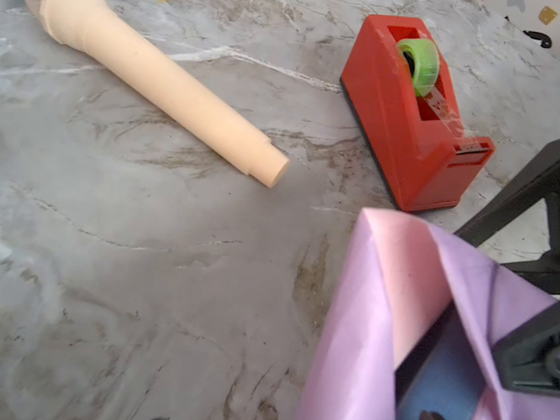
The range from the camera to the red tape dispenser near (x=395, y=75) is 29cm.
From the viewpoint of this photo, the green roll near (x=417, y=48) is 29cm away.
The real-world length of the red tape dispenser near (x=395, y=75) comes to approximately 16cm.
